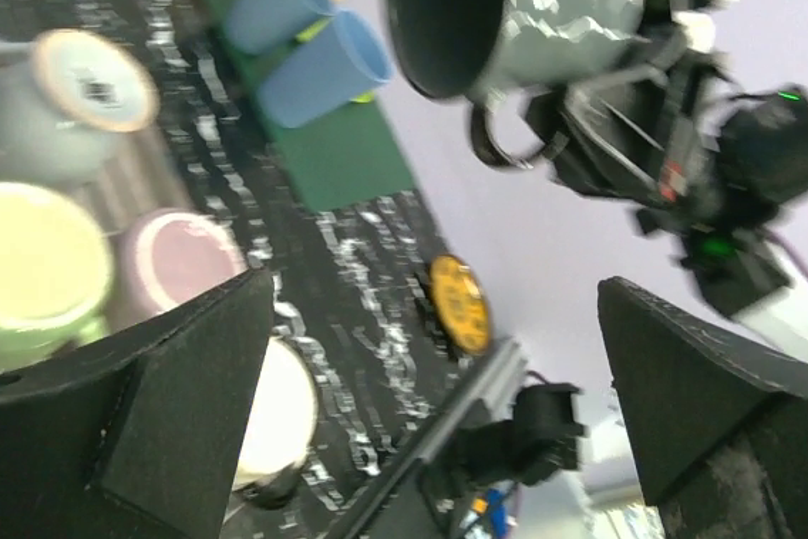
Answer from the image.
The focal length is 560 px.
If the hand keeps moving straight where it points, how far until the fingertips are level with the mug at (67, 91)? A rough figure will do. Around 0.16m
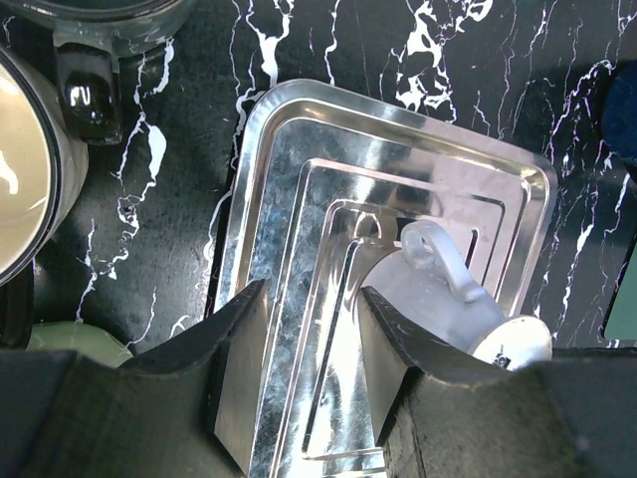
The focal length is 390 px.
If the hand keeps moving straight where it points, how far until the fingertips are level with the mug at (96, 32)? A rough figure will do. Around 0.04m
